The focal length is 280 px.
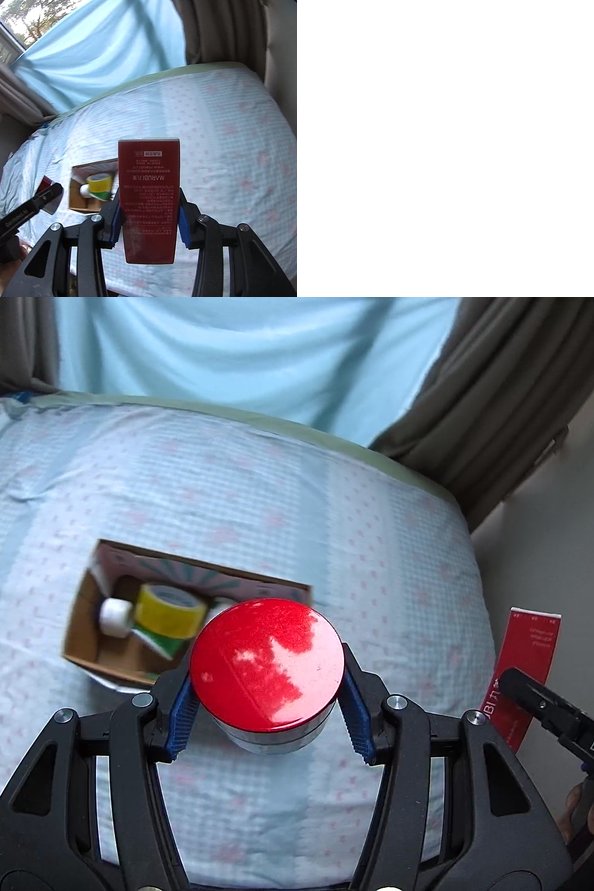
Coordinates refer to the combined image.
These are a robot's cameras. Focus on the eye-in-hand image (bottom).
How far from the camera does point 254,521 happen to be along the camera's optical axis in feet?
1.812

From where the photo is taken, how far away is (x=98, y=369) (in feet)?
1.803

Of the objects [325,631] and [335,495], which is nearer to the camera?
[325,631]

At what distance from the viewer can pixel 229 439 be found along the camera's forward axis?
619 mm

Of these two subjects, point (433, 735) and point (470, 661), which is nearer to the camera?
point (433, 735)

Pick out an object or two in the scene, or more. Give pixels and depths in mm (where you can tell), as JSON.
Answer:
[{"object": "round red lid", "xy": [266, 662], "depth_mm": 95}, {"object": "pale blue checked sheet", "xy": [225, 489], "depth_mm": 557}, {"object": "open cardboard box", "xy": [87, 626], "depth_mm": 324}, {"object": "red carton", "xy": [527, 667]}, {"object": "yellow tape roll", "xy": [168, 614], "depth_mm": 350}, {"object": "white cylinder", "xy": [115, 617], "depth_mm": 340}]

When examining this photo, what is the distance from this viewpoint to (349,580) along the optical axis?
1.901 ft

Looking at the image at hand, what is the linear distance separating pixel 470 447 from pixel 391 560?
1.603 feet

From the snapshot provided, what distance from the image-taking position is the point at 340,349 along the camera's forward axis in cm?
59.6

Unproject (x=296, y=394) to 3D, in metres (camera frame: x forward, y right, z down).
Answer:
(0.746, 0.012, -0.644)

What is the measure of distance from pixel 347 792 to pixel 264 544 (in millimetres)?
494

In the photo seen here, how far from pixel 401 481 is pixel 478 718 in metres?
0.834

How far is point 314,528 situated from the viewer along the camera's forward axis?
23.61 inches

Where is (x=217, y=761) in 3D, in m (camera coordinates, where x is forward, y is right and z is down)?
(0.364, -0.115, 0.259)

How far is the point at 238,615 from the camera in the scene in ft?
0.353

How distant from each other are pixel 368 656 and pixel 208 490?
0.468 meters

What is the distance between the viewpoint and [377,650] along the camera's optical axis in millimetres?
541

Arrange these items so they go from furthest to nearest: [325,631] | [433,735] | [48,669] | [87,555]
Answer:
[87,555]
[48,669]
[325,631]
[433,735]
